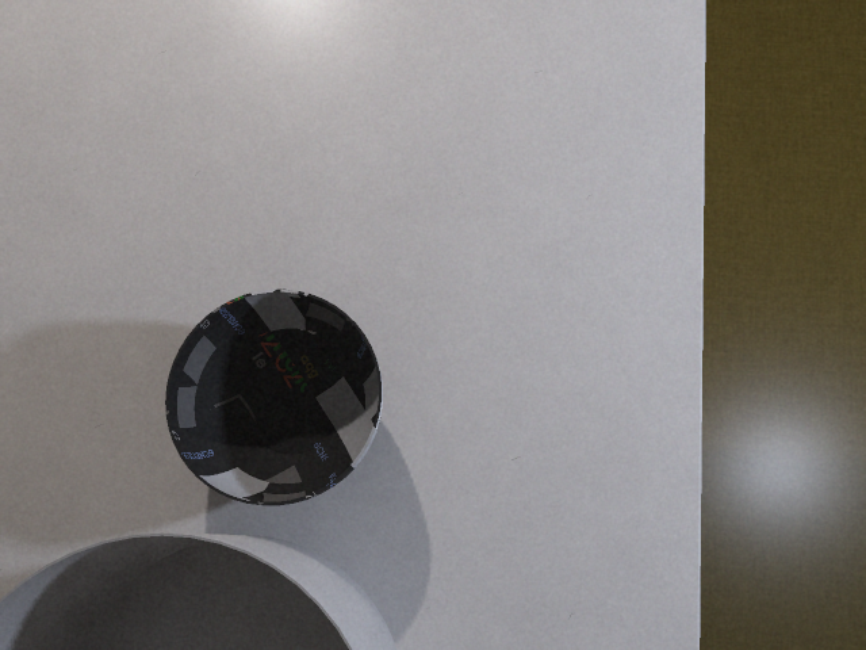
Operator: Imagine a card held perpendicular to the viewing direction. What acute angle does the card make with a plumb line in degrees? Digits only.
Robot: 76
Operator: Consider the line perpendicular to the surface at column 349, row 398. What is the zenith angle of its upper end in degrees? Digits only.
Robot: 39
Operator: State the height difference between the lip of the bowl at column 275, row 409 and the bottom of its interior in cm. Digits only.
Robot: 5.7
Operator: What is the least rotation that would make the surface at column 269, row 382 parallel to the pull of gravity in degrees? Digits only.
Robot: 90
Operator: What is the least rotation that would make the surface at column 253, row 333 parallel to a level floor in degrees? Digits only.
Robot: 54
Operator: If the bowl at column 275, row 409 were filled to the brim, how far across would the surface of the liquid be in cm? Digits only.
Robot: 12.1
